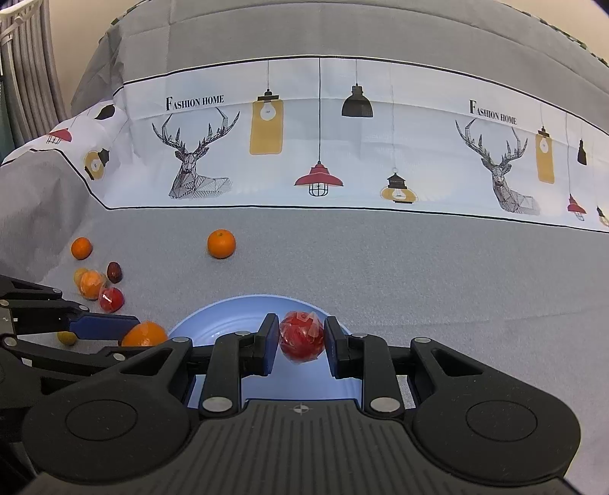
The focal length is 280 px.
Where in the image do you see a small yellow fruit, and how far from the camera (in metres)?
(67,337), 0.242 metres

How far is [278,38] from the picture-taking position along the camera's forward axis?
431 millimetres

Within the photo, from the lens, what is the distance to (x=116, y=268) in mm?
329

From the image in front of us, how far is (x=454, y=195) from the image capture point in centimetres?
45.5

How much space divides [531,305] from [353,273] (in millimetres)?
249

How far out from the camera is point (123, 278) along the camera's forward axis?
13.24 inches

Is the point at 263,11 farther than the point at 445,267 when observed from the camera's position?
Yes

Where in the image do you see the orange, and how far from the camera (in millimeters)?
(145, 335), 164 millimeters

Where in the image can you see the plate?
[228,324]

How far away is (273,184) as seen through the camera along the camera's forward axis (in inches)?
19.02

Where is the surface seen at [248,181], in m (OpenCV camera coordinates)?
(-0.095, -0.132, 0.490)

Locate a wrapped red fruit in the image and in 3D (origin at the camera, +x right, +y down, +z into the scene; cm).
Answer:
[302, 337], at (0.0, 4.1, 14.0)

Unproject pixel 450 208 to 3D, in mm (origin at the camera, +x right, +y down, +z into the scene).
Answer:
(251, -79, 432)

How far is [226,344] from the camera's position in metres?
0.089

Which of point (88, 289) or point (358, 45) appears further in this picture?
point (358, 45)

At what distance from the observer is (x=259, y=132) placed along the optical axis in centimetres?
49.7

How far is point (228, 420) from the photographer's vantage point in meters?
0.051

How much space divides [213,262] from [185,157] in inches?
11.19

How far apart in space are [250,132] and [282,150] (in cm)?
7.5

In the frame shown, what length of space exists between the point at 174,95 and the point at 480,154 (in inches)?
24.94

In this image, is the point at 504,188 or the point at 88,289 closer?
the point at 88,289
